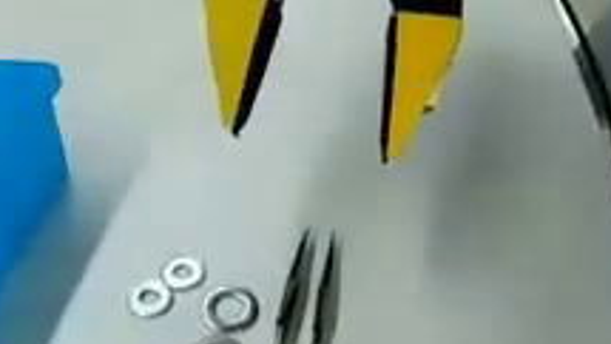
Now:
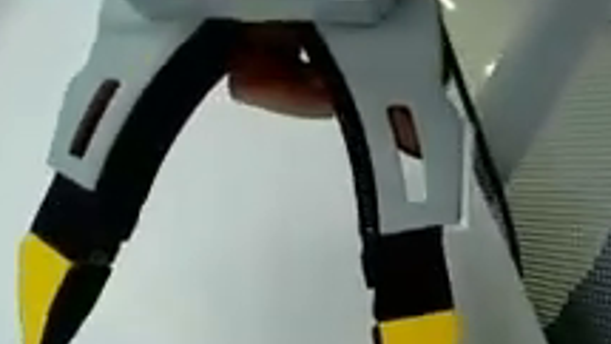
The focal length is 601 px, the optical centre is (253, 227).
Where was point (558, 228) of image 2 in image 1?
out of view
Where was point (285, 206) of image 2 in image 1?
hidden
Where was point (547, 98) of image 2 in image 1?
out of view
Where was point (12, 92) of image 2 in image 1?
out of view
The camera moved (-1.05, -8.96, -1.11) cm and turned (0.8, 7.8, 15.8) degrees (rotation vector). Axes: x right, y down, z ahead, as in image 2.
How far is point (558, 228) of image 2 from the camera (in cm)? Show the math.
Match in image 1: out of view, so can't triangulate
Estimated depth ~ 31.7 cm
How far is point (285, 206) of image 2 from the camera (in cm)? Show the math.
Match in image 1: hidden, so can't triangulate
Estimated depth ~ 33.7 cm
